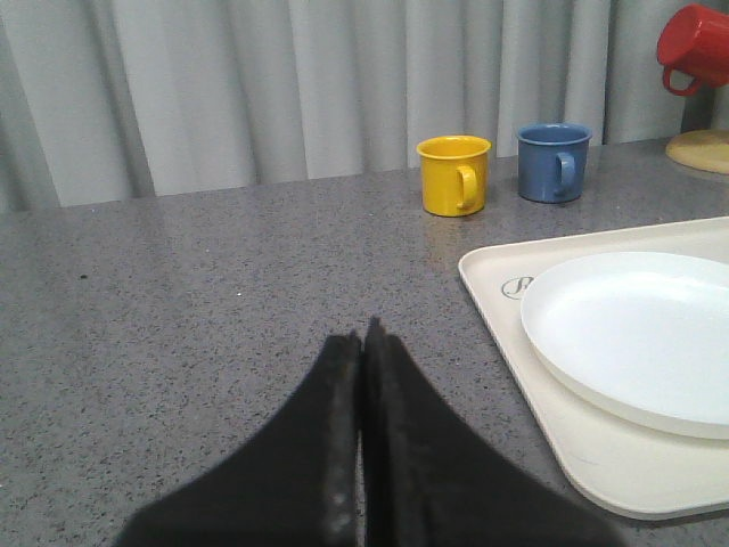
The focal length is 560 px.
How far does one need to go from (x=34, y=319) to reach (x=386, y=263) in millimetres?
300

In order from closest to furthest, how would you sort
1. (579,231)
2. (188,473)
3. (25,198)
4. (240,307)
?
(188,473)
(240,307)
(579,231)
(25,198)

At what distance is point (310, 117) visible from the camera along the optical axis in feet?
2.298

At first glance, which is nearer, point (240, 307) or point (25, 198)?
point (240, 307)

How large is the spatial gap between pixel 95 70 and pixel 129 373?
42.2cm

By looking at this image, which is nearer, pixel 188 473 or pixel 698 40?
pixel 188 473

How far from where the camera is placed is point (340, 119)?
705 millimetres

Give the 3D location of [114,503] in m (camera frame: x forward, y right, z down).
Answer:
(0.294, -0.131, 0.133)

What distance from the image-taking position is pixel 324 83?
684 mm

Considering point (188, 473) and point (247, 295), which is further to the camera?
point (247, 295)

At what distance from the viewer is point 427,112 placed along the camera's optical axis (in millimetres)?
713

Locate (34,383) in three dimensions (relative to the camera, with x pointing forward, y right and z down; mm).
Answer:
(391, -230, 94)

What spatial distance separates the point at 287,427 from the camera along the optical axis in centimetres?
7.8

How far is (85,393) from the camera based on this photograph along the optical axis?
1.234 ft

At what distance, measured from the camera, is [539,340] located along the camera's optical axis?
1.236ft

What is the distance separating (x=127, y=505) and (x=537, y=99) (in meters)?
0.642

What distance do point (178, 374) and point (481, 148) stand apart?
0.374 metres

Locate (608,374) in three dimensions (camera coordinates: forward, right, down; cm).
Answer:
(34.6, 15.0, 7.8)

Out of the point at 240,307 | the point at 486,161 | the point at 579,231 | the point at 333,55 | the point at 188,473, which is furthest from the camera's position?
the point at 333,55

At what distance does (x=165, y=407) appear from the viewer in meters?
0.357

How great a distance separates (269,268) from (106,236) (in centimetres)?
22.3

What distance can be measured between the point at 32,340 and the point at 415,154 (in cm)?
48.0

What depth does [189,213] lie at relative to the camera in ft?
2.156
